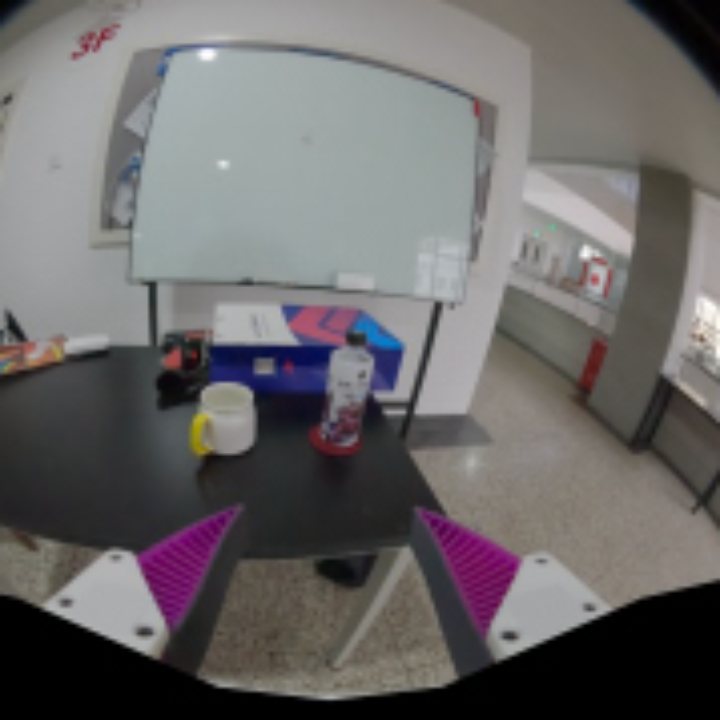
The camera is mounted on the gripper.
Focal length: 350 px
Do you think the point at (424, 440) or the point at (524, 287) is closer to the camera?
the point at (424, 440)
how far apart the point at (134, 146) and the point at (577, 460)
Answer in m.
3.18 metres
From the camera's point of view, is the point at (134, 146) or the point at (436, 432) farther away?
the point at (436, 432)
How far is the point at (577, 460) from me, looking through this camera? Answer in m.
2.10 metres
